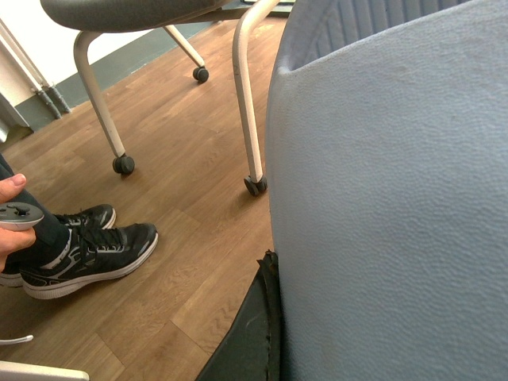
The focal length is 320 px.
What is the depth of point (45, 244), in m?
0.55
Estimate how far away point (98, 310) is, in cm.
64.1
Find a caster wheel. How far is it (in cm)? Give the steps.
Pixel: (124, 164)
Edge pixels: (113, 164), (134, 164)
Apparent size = 134 - 113 = 21 px
Physical size ≈ 5.6 cm
Depth = focal length × physical size / apparent size = 320 × 5.6 / 21 = 85.3 cm
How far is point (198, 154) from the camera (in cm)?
90.7
